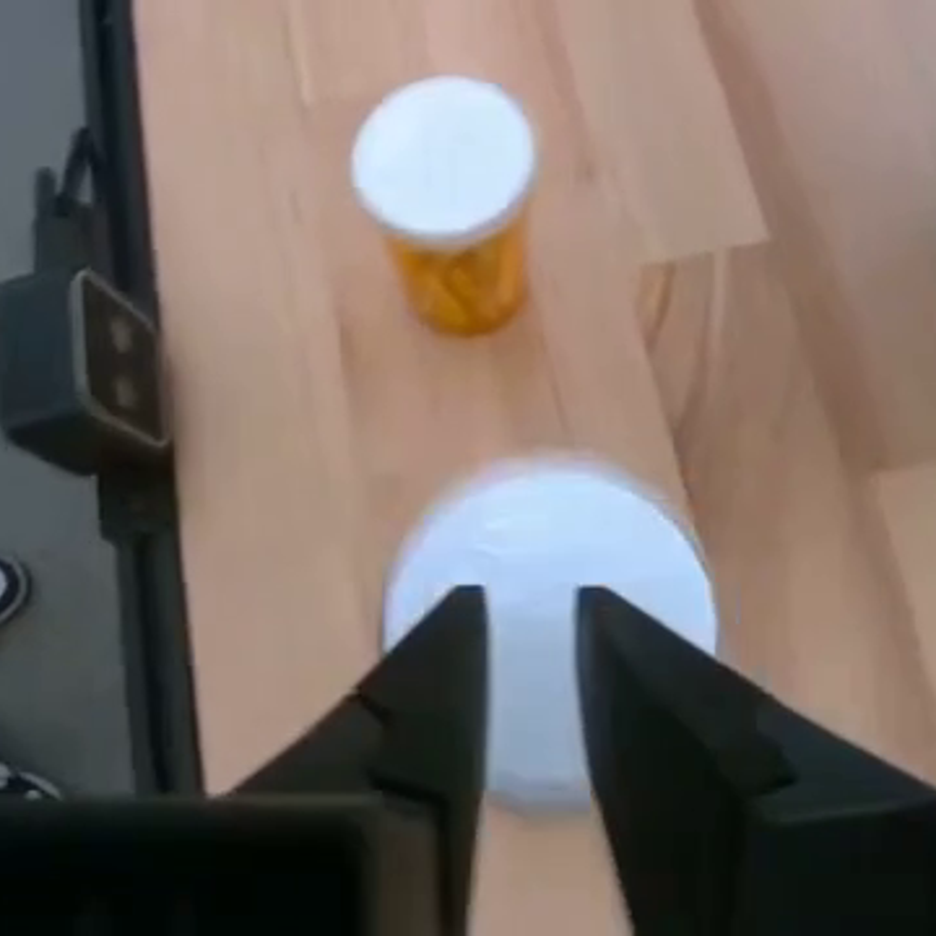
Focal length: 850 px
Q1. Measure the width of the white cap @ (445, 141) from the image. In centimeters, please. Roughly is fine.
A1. 5

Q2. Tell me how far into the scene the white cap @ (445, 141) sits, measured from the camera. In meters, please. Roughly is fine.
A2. 0.21

